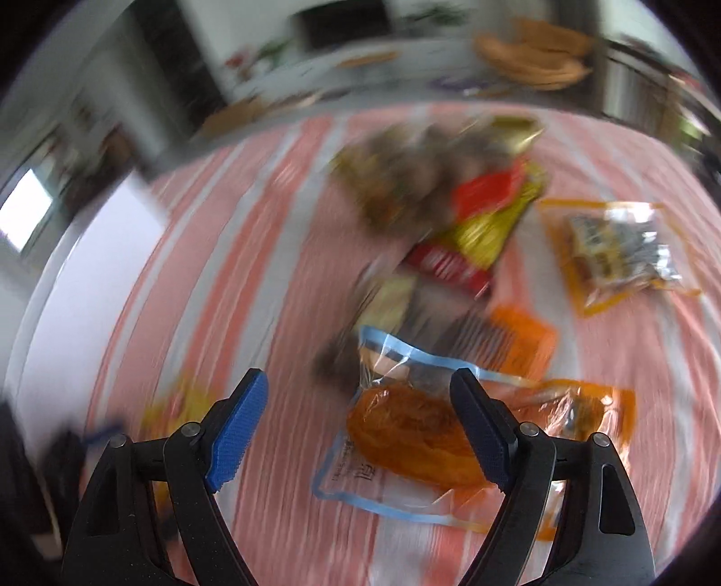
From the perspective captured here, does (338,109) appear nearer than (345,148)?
No

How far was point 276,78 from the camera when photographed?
2.02 m

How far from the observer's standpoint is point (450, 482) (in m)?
0.10

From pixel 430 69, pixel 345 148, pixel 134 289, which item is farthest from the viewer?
pixel 430 69

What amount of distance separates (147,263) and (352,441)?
1.068 ft

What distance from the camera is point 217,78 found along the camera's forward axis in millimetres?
1982

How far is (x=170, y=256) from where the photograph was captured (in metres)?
0.27

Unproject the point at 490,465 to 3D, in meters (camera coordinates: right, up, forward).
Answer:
(0.041, -0.051, 0.067)

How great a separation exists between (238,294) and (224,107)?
328.7 centimetres

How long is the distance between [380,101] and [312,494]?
2264mm

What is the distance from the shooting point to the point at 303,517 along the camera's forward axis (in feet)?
0.36

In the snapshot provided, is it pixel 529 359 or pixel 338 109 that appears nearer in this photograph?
pixel 529 359

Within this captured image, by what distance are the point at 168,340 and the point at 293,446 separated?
14.9 cm

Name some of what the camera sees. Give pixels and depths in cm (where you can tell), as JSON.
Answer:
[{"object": "clear orange-edged packet", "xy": [618, 253]}, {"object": "orange snack", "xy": [410, 433], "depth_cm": 10.4}, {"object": "dark snack bag", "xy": [424, 180], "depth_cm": 13.8}]

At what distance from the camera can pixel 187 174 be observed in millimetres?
414

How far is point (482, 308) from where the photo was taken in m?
0.13

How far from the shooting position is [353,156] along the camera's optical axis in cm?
14.6

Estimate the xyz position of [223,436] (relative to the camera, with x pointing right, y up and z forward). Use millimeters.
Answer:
(-40, -41, 68)
